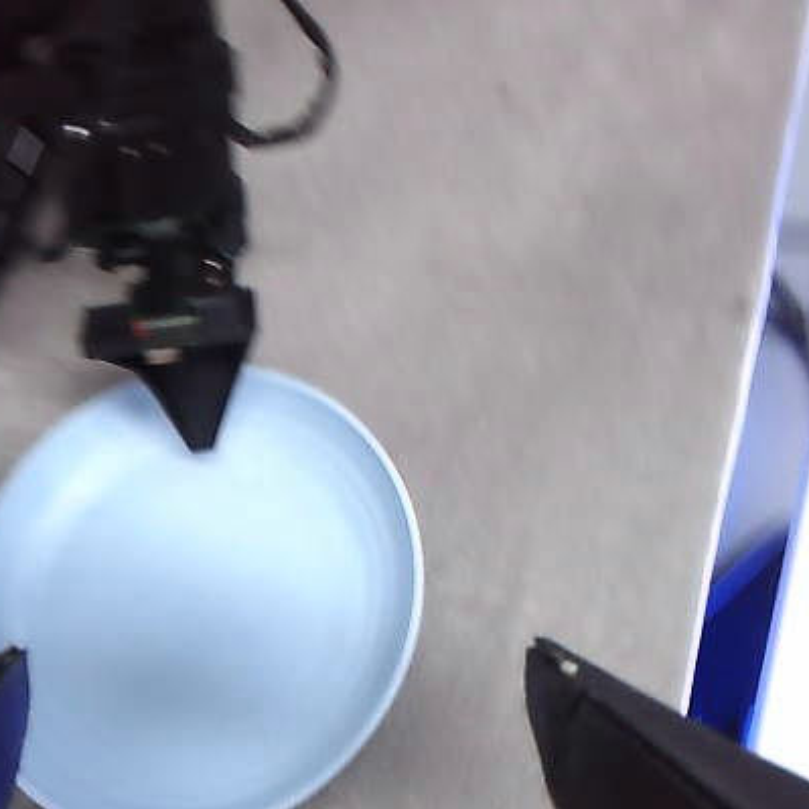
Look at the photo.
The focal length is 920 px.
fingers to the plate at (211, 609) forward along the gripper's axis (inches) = 9.2
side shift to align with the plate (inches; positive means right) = -1.1
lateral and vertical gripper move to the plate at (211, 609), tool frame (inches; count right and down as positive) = [-1.1, 4.5]
